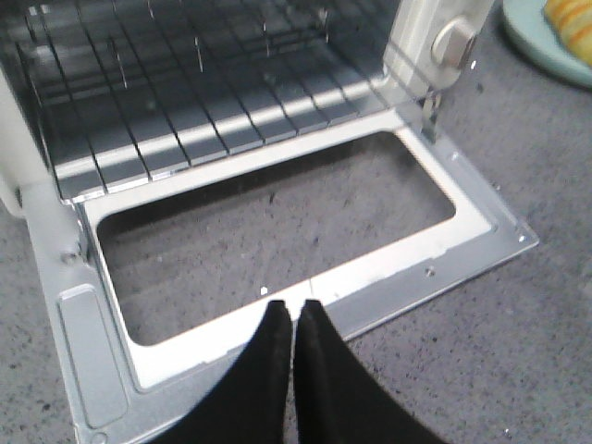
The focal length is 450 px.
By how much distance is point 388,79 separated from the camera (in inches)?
14.54

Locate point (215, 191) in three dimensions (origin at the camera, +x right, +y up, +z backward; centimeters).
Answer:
(-6.1, 1.0, -34.3)

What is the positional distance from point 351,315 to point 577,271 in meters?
0.185

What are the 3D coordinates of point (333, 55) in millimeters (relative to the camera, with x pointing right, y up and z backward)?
(32, 128, -394)

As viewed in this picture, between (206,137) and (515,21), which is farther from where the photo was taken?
(515,21)

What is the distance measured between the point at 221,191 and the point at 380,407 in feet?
0.938

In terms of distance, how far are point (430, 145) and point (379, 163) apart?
0.146 ft

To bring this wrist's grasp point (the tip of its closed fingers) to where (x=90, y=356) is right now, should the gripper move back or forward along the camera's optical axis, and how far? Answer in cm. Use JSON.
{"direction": "forward", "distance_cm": 10.9}

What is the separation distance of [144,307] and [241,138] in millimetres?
130

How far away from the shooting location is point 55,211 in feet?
0.892

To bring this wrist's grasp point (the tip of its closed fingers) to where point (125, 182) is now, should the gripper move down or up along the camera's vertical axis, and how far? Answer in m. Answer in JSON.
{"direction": "up", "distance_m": 0.046}

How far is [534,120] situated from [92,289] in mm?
399

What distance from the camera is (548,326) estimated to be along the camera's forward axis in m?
0.300

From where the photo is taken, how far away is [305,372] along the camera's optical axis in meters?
0.085

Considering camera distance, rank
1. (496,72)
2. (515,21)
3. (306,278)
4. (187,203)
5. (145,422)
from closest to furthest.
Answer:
(145,422)
(306,278)
(187,203)
(496,72)
(515,21)

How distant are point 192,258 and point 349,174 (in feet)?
0.459

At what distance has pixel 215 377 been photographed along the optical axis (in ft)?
0.740

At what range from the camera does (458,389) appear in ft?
0.882

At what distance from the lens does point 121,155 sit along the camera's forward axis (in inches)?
11.85

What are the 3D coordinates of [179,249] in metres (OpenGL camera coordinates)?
(-0.079, -0.031, -0.309)

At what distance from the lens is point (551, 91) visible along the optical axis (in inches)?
18.21

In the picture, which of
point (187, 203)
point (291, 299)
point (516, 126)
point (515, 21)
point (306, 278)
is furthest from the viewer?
point (515, 21)

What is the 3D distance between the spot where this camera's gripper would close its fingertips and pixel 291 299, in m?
0.142

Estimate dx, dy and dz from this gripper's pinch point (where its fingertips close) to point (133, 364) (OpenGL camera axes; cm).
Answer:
(-7.9, -4.6, -10.9)

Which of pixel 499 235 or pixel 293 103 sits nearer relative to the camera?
pixel 499 235

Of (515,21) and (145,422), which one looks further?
(515,21)

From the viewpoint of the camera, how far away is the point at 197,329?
0.240 m
